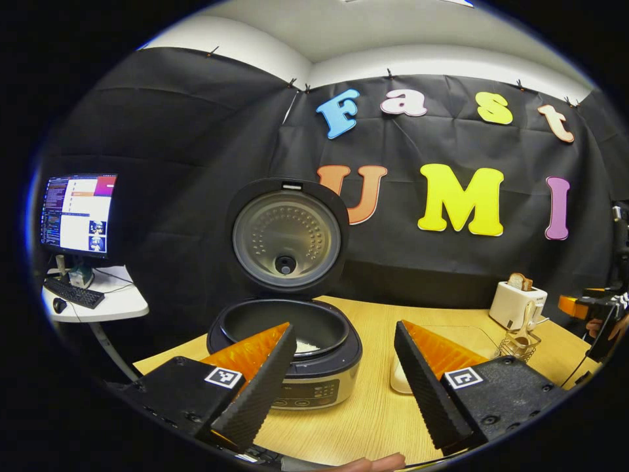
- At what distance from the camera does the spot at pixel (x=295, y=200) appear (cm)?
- 33.9 centimetres
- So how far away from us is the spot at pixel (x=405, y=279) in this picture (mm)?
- 720 millimetres
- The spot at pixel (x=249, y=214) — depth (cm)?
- 33.9 centimetres
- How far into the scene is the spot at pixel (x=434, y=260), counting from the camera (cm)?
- 66.3 centimetres
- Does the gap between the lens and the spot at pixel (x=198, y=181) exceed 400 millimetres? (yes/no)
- yes
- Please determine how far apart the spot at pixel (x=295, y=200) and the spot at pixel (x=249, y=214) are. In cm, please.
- 8.1 centimetres
